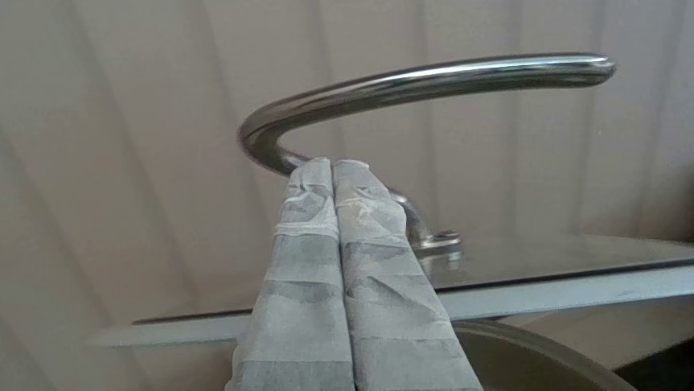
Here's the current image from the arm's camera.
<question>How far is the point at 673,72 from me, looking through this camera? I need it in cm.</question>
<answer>About 49.9 cm.</answer>
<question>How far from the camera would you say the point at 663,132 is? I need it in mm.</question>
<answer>About 529 mm.</answer>
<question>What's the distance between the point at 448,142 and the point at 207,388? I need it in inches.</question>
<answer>About 13.2 in.</answer>
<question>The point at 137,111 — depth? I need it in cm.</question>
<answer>About 36.3 cm.</answer>
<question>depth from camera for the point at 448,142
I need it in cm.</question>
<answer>About 46.7 cm.</answer>
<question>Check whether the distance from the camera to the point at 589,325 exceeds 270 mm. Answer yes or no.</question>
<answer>Yes.</answer>
